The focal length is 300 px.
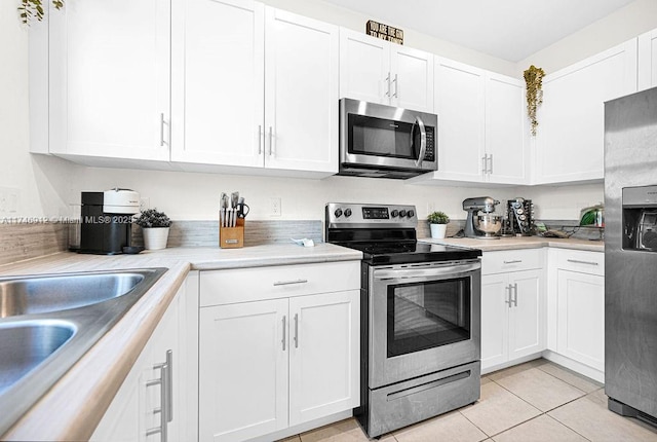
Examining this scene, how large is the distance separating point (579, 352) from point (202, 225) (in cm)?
267

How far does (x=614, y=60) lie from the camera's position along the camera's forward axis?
6.96 feet

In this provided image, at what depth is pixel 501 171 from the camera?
8.29 ft

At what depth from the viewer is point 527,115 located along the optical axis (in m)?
2.63

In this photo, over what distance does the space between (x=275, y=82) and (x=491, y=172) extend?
1840 millimetres

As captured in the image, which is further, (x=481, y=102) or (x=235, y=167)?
(x=481, y=102)

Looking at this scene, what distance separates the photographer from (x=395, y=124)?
2010 mm

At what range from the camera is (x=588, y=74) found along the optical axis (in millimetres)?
2277

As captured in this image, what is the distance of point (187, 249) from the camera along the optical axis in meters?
1.76

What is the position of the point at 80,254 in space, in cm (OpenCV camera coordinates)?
(-123, 17, 150)

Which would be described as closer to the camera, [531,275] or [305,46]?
[305,46]

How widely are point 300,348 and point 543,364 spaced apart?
2.00m

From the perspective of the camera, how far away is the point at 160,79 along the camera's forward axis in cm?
151

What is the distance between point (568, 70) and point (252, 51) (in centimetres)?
247

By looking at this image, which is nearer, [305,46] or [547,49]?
[305,46]

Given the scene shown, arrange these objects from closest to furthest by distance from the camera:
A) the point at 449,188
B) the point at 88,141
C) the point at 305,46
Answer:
the point at 88,141 → the point at 305,46 → the point at 449,188

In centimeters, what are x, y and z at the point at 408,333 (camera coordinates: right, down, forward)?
(43, 61, 163)

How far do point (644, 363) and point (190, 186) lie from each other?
8.98 feet

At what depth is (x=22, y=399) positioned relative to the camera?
0.35 meters

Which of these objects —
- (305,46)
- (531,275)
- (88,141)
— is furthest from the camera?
(531,275)

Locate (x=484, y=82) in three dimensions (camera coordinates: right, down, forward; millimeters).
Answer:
(1251, -1111, 2428)

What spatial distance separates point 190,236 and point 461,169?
79.2 inches

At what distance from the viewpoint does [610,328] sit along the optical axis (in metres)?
1.75
